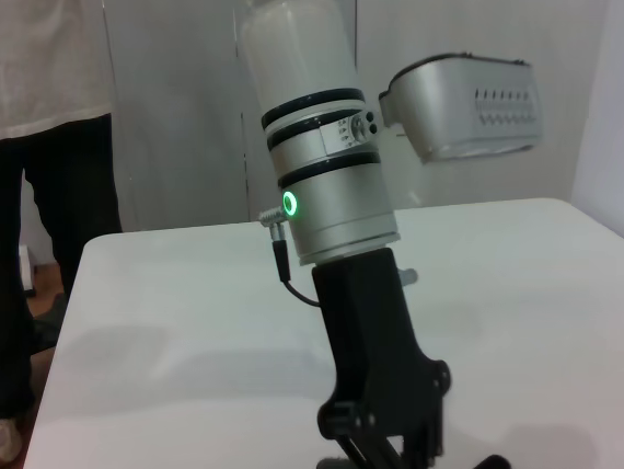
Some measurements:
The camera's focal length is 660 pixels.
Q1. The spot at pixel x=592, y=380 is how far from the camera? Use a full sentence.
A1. The spot at pixel x=592, y=380 has a depth from the camera of 0.50 meters.

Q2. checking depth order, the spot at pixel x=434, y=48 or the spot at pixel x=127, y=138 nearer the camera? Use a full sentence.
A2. Comparing the spot at pixel x=434, y=48 and the spot at pixel x=127, y=138, the smaller distance from the camera belongs to the spot at pixel x=434, y=48.

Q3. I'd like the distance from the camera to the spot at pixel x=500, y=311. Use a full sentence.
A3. Judging by eye, the spot at pixel x=500, y=311 is 0.59 meters from the camera.

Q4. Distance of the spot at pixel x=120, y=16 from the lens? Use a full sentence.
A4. Measured from the camera, the spot at pixel x=120, y=16 is 1.67 meters away.

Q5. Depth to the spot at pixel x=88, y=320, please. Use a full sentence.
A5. In this image, the depth of the spot at pixel x=88, y=320 is roughly 0.58 meters.

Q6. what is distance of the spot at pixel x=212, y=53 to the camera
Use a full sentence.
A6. The spot at pixel x=212, y=53 appears at a camera distance of 1.74 meters.

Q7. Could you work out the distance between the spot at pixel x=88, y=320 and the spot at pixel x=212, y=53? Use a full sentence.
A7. Taking depth into account, the spot at pixel x=88, y=320 and the spot at pixel x=212, y=53 are 1.28 meters apart.

